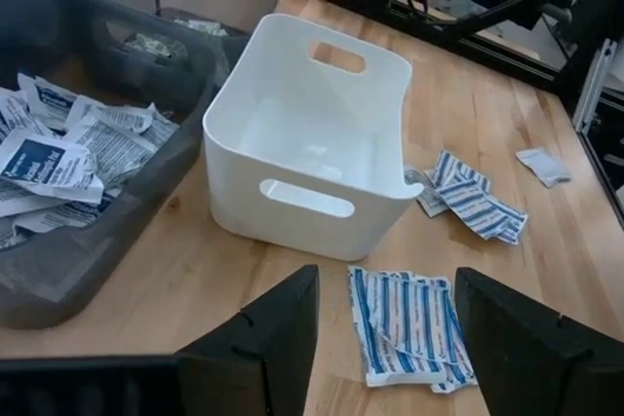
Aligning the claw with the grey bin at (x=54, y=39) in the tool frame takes 23 cm left and 8 cm up.
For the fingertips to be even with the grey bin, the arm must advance 20 cm.
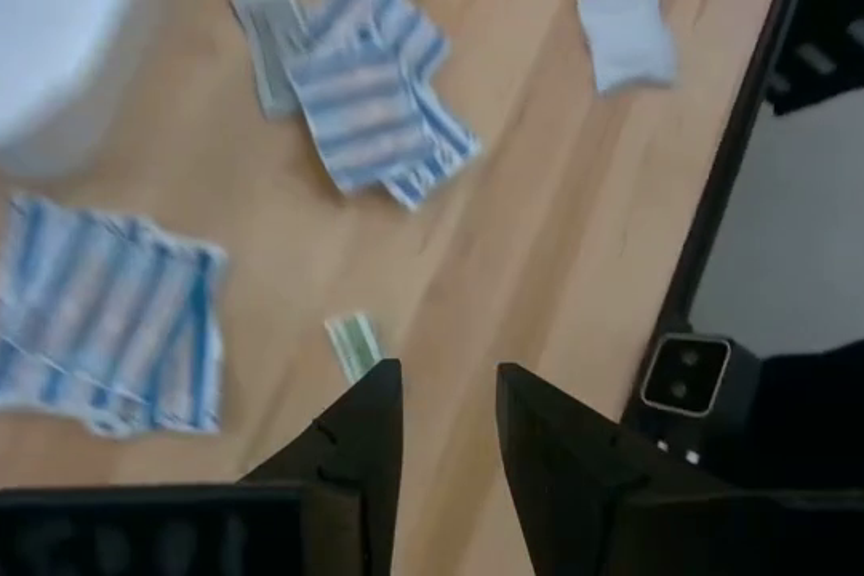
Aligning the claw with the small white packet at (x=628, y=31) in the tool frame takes 12 cm right and 10 cm up.
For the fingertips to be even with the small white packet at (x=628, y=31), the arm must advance 25 cm.
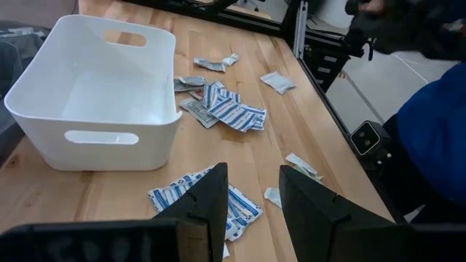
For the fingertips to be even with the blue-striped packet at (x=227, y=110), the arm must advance 26 cm.
